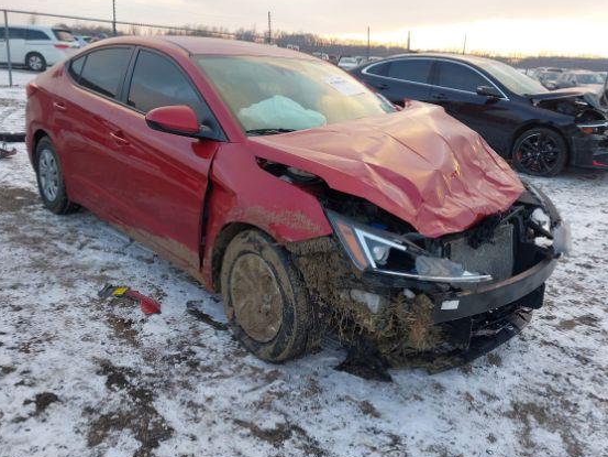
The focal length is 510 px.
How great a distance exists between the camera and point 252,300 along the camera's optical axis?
2773 mm

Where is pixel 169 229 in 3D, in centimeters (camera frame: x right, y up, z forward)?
(-84, -1, 324)

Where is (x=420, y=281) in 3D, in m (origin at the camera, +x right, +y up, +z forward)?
(0.51, -0.23, 2.22)

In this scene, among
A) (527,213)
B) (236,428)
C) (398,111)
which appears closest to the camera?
(236,428)

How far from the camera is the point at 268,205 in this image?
8.32 ft

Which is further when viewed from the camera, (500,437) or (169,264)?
(169,264)

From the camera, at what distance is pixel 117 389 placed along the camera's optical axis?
8.26ft

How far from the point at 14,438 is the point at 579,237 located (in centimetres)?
486

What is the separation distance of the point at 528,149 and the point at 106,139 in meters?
5.90

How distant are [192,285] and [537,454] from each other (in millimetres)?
2331

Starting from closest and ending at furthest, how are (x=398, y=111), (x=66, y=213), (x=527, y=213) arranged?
(x=527, y=213) < (x=398, y=111) < (x=66, y=213)

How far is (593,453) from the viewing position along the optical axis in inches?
90.3

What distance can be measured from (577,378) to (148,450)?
2257 mm

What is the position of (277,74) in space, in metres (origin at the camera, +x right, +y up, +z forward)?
(-0.18, 1.03, 3.43)

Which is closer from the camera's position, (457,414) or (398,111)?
(457,414)

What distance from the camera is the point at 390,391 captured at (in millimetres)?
2614

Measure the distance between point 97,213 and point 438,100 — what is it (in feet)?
18.2

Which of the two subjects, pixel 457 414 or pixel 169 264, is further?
pixel 169 264

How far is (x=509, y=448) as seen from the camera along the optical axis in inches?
90.3

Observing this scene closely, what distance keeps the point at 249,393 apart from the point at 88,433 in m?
0.73

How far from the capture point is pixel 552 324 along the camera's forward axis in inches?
132

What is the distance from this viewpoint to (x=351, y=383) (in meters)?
2.65

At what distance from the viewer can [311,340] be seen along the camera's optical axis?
261 centimetres
